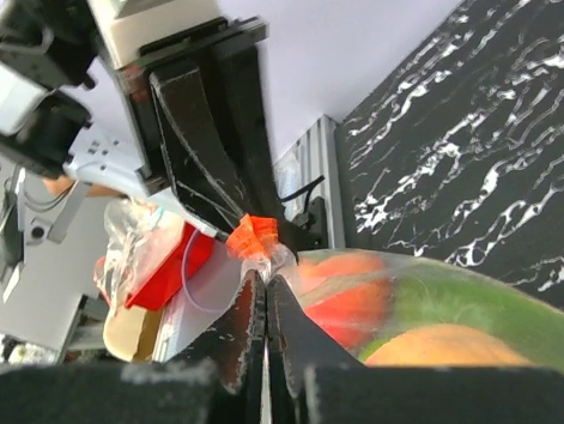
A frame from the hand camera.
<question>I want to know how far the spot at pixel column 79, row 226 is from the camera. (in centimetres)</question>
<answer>242</answer>
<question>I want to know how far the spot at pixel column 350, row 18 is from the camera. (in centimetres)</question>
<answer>73</answer>
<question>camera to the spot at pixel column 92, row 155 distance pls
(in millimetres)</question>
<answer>533</answer>
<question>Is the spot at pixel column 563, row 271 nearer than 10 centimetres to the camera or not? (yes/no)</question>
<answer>no</answer>
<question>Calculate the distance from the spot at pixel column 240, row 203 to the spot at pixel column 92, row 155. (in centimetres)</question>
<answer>35</answer>
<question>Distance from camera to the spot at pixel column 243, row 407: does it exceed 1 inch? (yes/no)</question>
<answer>yes</answer>
